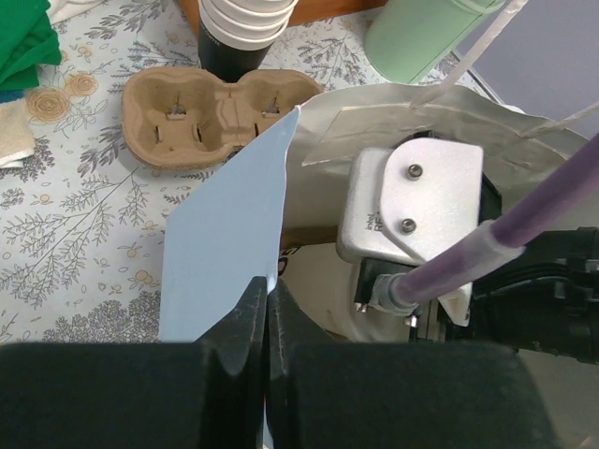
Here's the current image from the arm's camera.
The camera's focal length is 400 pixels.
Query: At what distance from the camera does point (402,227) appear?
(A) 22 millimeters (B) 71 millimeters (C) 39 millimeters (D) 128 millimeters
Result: (D)
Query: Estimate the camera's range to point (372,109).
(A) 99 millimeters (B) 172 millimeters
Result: (B)
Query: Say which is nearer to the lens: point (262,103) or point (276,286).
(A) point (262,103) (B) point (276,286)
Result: (B)
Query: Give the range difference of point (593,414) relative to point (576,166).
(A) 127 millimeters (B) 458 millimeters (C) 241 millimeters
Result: (A)
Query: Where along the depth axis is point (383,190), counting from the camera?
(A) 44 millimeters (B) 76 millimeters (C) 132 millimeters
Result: (C)
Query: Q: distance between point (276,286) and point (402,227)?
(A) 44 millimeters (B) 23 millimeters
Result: (A)
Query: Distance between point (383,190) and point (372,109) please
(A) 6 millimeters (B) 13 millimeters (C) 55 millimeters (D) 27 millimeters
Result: (C)
